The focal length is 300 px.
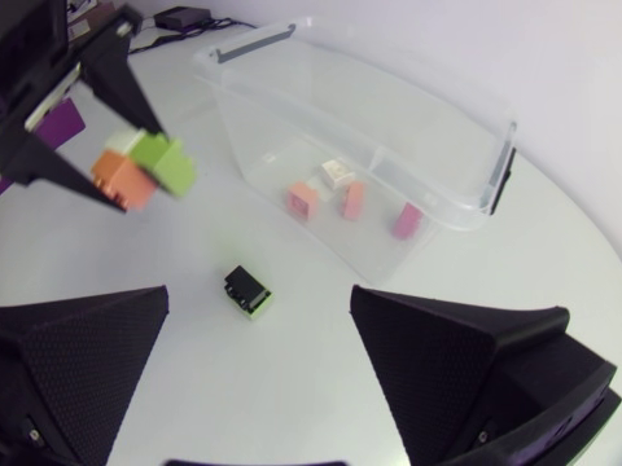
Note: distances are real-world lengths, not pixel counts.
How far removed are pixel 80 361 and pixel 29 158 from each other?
5.31 inches

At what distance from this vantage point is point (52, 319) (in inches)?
1.49

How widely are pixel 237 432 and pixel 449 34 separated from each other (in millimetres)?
674

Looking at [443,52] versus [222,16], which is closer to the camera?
[443,52]

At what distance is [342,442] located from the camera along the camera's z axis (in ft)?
0.725

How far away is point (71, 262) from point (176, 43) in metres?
0.728

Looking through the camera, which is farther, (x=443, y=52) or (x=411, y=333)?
(x=443, y=52)

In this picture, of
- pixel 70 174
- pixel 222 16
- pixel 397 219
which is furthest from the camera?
pixel 222 16

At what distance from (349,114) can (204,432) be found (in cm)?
39.9

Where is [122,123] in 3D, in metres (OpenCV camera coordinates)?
(-0.353, -0.210, 0.450)

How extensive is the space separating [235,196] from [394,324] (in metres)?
0.317

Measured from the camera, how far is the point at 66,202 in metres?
0.342

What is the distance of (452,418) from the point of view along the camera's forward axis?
0.051 m

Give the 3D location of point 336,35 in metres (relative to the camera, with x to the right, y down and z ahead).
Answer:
(0.040, -0.235, 0.297)

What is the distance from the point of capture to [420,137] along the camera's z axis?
31.4cm

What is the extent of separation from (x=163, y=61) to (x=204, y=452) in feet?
2.683

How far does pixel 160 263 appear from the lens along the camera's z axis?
305 mm

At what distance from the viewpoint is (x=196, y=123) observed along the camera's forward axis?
44.5 centimetres

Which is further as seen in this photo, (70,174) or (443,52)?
(443,52)

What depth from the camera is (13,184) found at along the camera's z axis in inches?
14.07

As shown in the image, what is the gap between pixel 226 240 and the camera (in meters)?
0.328

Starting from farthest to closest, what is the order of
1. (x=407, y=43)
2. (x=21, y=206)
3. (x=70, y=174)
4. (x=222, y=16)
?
(x=222, y=16)
(x=407, y=43)
(x=21, y=206)
(x=70, y=174)

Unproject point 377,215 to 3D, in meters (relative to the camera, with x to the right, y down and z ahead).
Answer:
(0.051, -0.013, 0.221)
